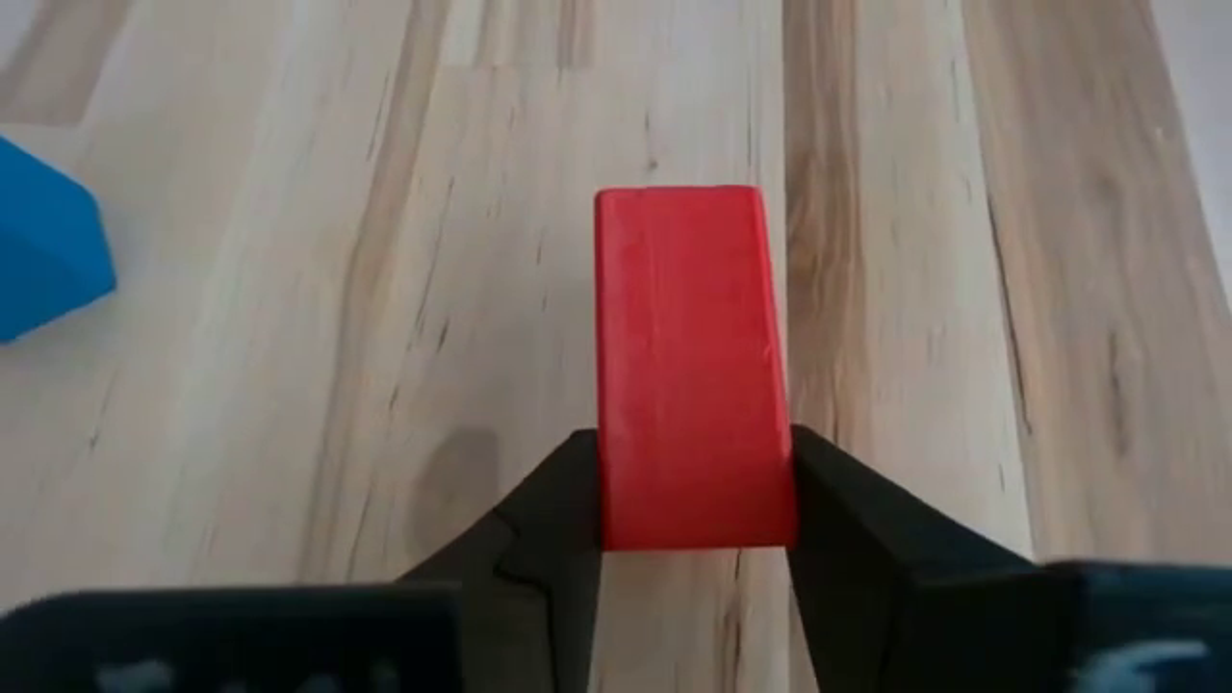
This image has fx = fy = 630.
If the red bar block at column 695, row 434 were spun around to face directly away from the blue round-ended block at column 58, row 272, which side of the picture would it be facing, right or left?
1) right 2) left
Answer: 1
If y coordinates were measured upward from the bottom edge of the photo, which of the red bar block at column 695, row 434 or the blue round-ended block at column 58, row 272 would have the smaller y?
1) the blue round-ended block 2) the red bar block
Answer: 2
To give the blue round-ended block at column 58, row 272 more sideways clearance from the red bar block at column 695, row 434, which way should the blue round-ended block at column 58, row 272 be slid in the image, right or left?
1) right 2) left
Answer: 2
